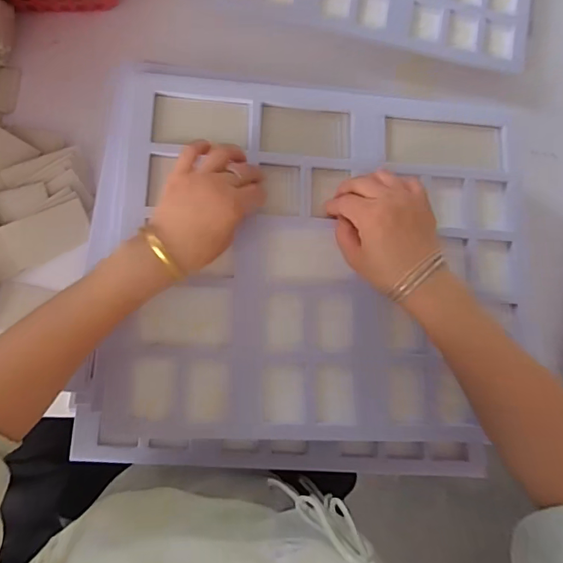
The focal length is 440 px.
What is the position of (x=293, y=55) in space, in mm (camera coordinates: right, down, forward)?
(14, -287, 527)

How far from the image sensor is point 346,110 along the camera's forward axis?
47.0 centimetres

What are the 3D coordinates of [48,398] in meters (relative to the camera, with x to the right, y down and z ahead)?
(-0.180, 0.089, 0.326)

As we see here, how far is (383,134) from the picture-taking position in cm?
47.3

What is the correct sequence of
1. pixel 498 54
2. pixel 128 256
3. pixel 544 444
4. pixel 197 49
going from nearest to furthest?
pixel 128 256, pixel 544 444, pixel 197 49, pixel 498 54

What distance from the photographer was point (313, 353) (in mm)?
449

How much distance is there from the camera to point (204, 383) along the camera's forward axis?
43.1cm

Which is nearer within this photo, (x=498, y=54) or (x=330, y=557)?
(x=330, y=557)

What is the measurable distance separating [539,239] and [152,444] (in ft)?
1.828

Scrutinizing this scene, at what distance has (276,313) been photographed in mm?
445

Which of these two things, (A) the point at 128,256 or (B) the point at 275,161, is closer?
(A) the point at 128,256

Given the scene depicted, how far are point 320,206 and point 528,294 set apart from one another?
23.6 centimetres

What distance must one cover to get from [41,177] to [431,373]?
456 millimetres

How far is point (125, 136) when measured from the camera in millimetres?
403

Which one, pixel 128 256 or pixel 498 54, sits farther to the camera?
pixel 498 54

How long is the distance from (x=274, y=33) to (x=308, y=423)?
0.450 m

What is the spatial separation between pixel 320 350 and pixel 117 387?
19.8 centimetres

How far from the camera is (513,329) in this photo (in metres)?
0.507

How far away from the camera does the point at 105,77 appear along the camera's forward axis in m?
0.486

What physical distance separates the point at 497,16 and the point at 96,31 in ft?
1.724

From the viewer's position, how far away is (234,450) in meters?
0.467

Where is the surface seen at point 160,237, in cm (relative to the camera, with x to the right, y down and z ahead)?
(-10.2, -3.7, 34.9)

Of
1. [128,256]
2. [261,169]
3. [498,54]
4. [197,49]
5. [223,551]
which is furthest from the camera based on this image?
[498,54]
